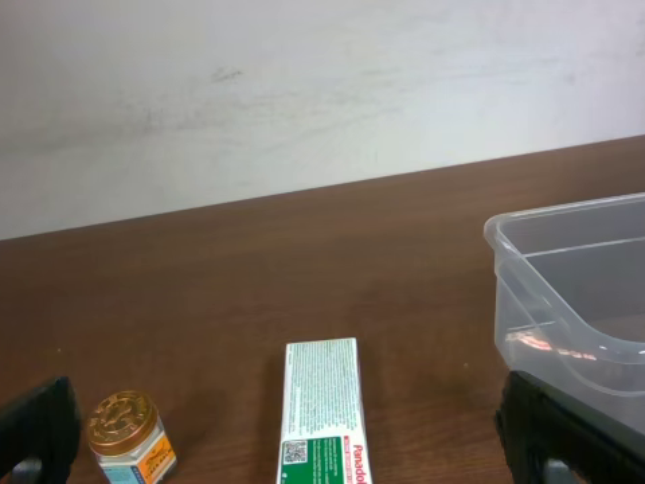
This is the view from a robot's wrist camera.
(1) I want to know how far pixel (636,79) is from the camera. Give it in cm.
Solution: 61.6 cm.
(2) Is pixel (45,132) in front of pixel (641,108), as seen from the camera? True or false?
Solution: True.
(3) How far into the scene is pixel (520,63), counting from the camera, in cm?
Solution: 58.6 cm.
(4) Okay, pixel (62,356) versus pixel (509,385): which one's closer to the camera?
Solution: Pixel (509,385).
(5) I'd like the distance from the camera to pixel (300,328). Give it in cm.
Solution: 37.2 cm.
